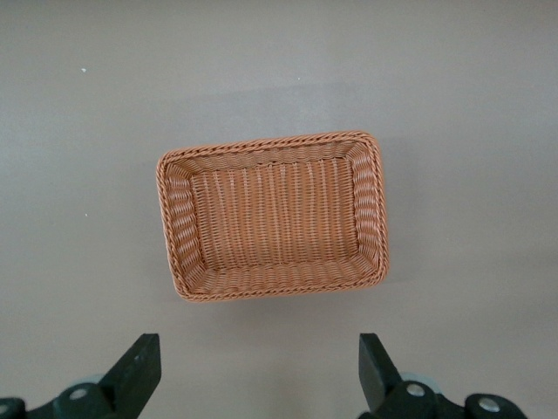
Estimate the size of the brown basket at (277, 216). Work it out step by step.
Real size ≈ 33.1 cm
Opposite edges: (164, 228), (384, 206)
Size in the image = √((384 - 164)² + (228 - 206)²) = 221 px
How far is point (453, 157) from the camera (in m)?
0.565
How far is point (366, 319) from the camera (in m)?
0.604
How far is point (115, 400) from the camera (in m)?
0.111
